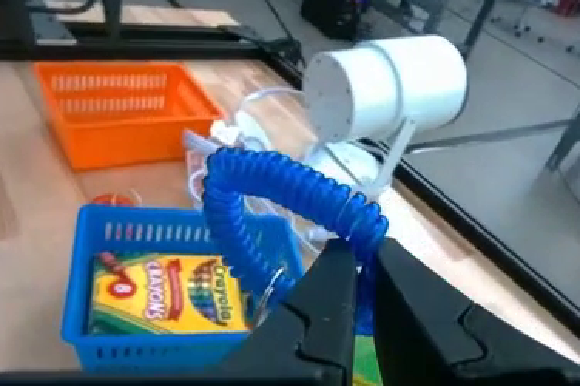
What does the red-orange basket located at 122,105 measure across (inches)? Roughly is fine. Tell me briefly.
Maybe 6 inches.
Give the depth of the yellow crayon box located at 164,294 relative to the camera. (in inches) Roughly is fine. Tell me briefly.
13 inches, roughly.
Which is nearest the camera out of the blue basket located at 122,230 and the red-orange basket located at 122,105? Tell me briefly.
The blue basket is in front.
